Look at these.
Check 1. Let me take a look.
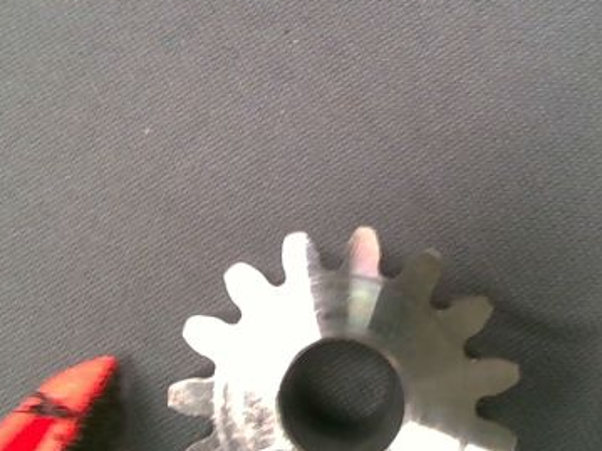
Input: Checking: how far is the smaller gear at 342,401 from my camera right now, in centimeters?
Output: 9.8 centimetres
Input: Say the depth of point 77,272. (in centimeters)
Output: 10.6 centimetres
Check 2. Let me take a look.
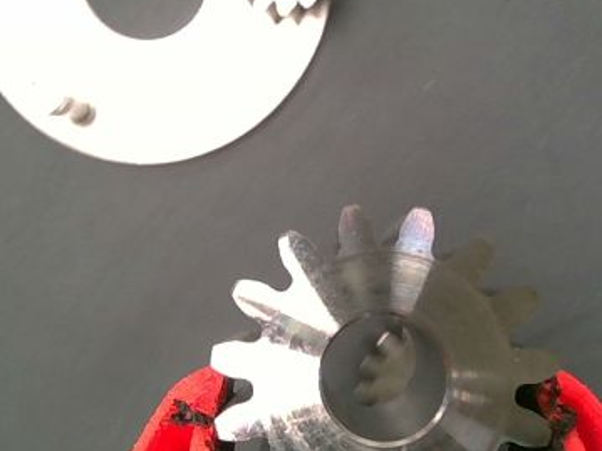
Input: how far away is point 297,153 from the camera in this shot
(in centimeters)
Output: 24.4 centimetres
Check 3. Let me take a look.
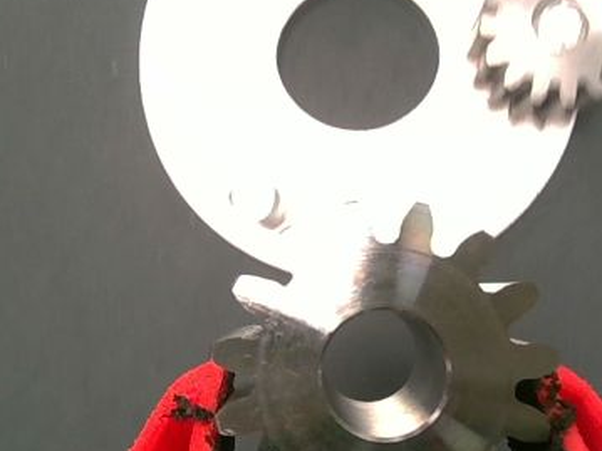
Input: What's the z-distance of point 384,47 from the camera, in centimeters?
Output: 20.8 centimetres
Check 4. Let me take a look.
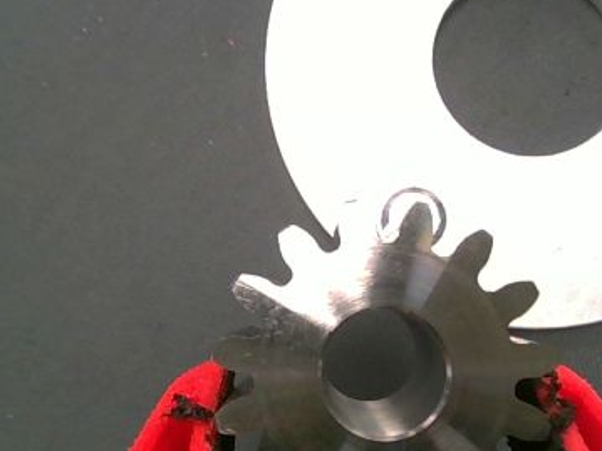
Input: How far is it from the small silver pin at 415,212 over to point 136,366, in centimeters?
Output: 12.6 centimetres
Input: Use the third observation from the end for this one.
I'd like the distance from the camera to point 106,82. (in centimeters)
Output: 24.1 centimetres
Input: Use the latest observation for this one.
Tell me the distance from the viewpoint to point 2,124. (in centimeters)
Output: 18.9 centimetres
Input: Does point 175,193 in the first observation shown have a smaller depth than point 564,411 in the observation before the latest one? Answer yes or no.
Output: no
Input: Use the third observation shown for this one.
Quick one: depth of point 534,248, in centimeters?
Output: 20.5 centimetres
